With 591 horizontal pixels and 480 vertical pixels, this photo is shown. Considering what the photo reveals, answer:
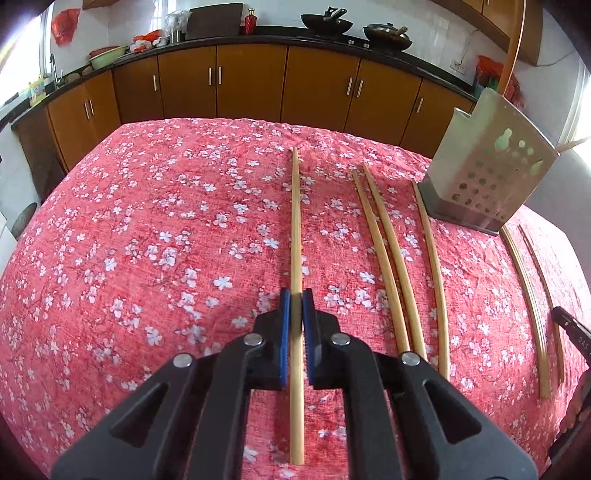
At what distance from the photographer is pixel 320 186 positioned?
7.91 inches

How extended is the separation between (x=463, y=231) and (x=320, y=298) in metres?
0.183

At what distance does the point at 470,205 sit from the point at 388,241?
0.373 ft

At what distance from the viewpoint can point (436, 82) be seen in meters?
0.863

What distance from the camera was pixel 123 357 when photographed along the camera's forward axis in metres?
0.089

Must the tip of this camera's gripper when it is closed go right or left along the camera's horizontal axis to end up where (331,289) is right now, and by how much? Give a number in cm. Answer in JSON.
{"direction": "right", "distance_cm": 2.3}

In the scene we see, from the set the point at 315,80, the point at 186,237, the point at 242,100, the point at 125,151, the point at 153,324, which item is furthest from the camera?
the point at 242,100

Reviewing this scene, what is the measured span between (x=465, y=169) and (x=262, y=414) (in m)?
0.234

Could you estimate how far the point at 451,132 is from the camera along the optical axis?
0.159 m

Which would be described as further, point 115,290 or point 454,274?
point 454,274

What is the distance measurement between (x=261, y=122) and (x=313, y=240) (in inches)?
8.04

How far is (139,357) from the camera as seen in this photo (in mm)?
92

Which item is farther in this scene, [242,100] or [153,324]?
[242,100]

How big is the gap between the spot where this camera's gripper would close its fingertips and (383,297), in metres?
0.059

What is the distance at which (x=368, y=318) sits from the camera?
128 mm

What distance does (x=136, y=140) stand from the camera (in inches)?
9.09

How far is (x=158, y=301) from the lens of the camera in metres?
0.116

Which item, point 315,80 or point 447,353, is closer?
point 447,353

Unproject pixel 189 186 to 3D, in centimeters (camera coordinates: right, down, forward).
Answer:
(-9.3, -4.8, 18.2)

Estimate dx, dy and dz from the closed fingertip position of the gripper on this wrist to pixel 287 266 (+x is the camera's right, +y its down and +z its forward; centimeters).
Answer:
(-0.4, -1.9, 1.4)

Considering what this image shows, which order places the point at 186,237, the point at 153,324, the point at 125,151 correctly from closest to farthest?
the point at 153,324
the point at 186,237
the point at 125,151

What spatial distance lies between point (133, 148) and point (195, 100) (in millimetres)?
1142

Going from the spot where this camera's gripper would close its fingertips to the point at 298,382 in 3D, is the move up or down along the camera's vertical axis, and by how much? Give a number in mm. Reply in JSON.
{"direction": "down", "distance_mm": 36}

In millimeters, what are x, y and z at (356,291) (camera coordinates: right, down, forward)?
(39, 32, 139)

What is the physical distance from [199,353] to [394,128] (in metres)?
1.437

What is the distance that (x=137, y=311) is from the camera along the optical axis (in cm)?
10.9

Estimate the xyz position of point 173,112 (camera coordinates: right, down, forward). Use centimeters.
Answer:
(-74.5, -79.1, 108.5)
